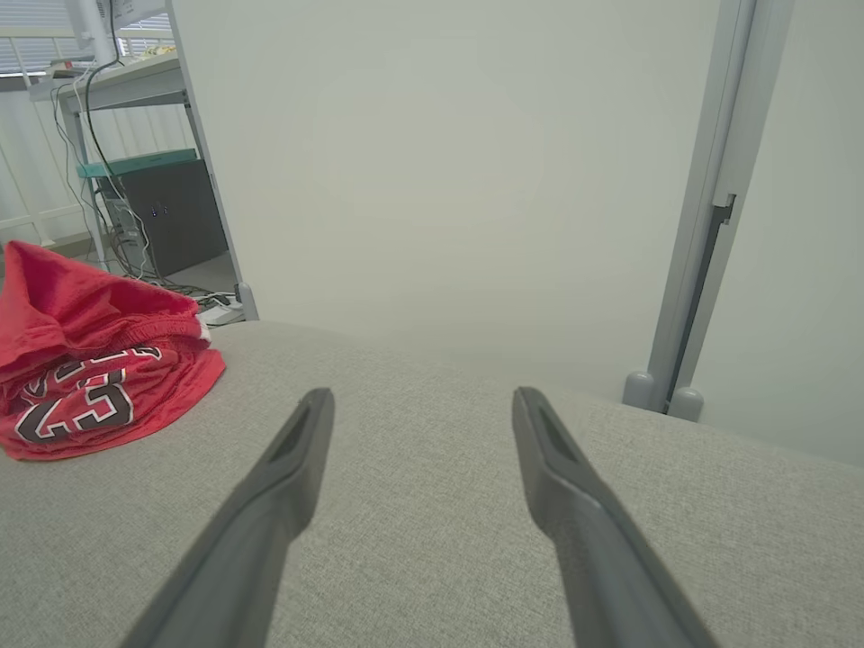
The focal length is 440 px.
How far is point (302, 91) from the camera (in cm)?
79.4
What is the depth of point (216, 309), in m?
1.580
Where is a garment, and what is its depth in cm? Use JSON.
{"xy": [92, 377], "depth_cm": 36.7}
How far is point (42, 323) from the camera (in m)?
0.340
